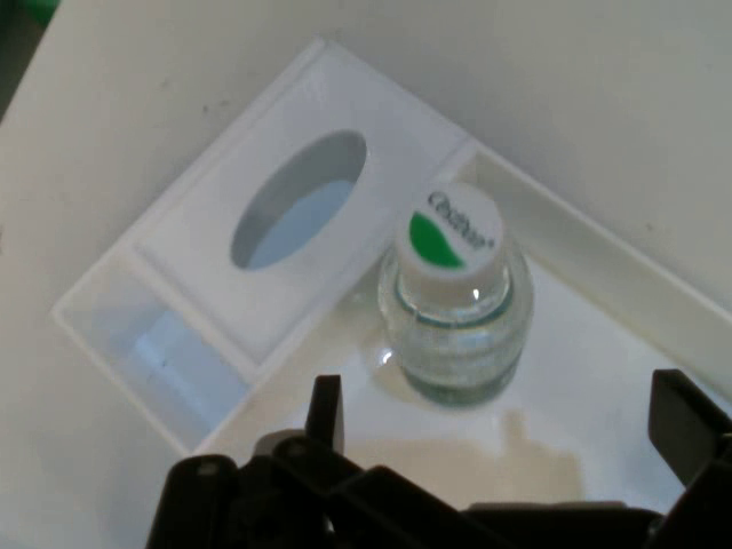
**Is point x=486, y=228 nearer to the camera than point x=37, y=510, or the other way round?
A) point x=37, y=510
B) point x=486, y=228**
B

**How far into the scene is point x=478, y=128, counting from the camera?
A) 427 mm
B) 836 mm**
A

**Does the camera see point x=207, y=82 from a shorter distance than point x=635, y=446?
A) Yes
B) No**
B

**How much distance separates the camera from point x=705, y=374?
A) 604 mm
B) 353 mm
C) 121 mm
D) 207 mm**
B

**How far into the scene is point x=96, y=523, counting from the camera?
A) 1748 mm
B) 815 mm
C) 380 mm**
C

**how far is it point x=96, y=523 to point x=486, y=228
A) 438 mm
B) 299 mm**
B

